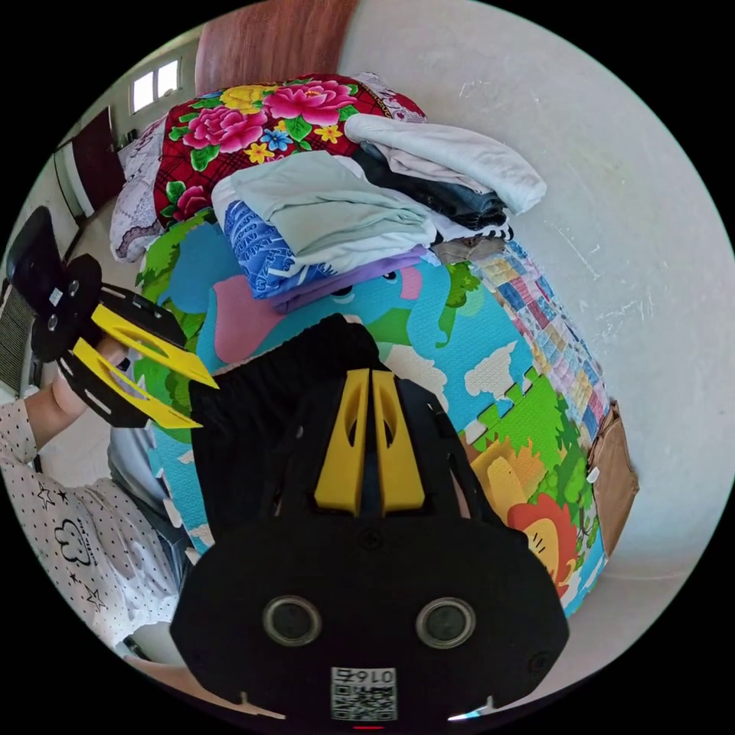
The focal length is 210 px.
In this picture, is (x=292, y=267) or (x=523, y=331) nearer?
(x=292, y=267)

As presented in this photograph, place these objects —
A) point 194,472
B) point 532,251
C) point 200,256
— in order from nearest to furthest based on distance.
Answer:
point 194,472 → point 200,256 → point 532,251

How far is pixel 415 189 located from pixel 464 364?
0.387 metres

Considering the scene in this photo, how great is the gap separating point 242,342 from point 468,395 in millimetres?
394

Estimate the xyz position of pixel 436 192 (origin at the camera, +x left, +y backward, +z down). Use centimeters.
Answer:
(-13.8, -33.8, -37.0)

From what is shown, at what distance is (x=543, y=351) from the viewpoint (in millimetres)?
448

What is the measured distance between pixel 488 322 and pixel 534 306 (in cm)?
25.0

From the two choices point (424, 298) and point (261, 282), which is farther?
point (424, 298)

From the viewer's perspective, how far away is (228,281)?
344 mm

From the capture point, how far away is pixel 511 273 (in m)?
0.528

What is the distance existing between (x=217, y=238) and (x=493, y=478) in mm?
752

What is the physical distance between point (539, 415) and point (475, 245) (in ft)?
1.435

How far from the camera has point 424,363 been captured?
14.24 inches

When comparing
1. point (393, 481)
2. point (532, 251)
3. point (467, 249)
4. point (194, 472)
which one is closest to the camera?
point (393, 481)

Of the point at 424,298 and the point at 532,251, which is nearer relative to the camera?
the point at 424,298

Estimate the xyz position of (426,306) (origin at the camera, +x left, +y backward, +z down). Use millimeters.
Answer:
(-112, -406, -132)

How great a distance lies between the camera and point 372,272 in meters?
0.389

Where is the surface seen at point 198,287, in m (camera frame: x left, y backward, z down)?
(0.337, -0.327, -0.169)

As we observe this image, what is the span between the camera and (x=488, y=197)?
29.9cm

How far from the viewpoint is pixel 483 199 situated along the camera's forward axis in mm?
301

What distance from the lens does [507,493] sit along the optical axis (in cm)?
30.1

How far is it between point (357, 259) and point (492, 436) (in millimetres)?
375

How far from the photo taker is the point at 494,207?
38.6 centimetres
